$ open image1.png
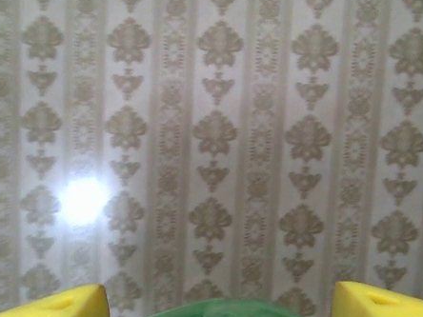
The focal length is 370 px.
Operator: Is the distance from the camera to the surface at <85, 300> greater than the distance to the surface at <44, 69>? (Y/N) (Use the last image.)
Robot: N
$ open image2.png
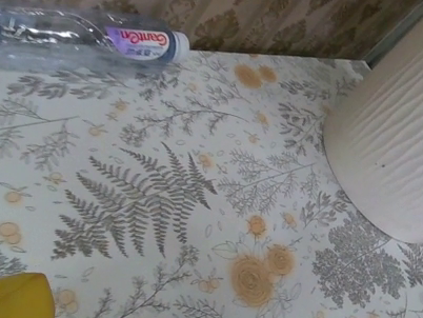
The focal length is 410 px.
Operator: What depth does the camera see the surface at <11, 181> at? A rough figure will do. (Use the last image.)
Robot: about 0.31 metres
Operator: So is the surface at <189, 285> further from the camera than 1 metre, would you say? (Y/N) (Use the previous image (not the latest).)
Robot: N
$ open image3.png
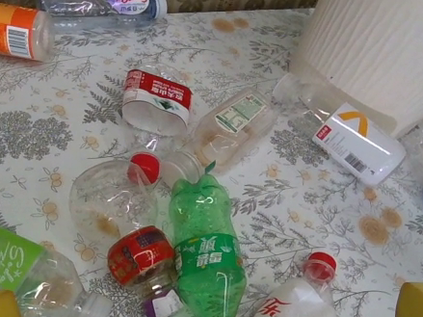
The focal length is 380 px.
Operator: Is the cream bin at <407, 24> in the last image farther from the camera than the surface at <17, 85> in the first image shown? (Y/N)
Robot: N
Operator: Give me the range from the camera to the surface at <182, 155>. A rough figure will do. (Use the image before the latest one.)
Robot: about 0.40 metres
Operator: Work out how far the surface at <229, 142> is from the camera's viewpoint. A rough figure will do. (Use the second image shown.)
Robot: about 0.44 metres
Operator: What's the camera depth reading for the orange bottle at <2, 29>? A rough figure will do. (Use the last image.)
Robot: about 0.42 metres
